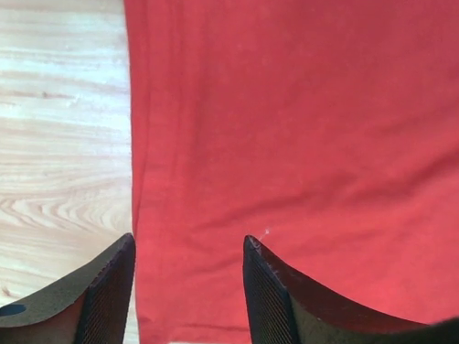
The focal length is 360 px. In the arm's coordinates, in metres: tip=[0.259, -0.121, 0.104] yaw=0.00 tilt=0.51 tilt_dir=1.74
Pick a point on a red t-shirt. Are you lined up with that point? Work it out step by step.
Red t-shirt: at (305, 103)
Going straight down, the gripper lands at: (202, 178)
Gap right in the picture ≈ 0.060 m
Gap up in the picture ≈ 0.049 m
Picture right, in the arm's axes = (cos(yaw), sin(yaw)) = (cos(0.00), sin(0.00)) = (1.000, 0.000)
Picture up, in the arm's axes = (-sin(yaw), cos(yaw)) = (0.000, 1.000)
Move = gap right · picture right + gap up · picture up = 0.060 · (1.000, 0.000) + 0.049 · (0.000, 1.000) = (0.060, 0.049) m
Target = tip + move = (0.259, -0.121) + (0.060, 0.049) = (0.319, -0.072) m
Length of the move = √(0.060² + 0.049²) = 0.077 m
Lined up (within 0.02 m)? 0.077 ≥ 0.02, so no
